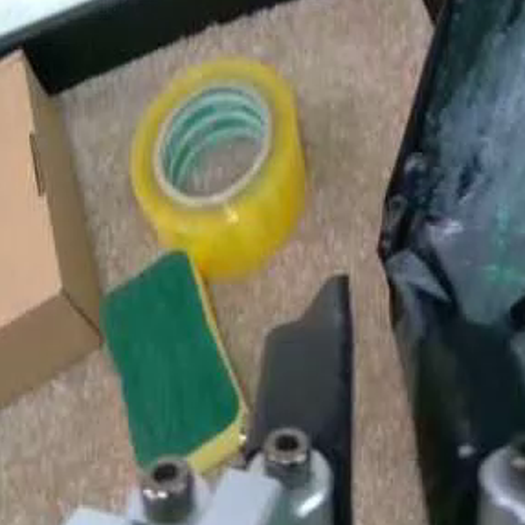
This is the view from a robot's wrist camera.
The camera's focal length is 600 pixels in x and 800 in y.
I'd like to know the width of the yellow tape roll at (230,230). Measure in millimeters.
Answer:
119 millimeters
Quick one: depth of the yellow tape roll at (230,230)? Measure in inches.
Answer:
15.7 inches
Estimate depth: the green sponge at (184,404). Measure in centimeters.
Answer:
36.9 centimeters
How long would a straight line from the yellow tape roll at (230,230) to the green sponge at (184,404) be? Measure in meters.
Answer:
0.093 meters
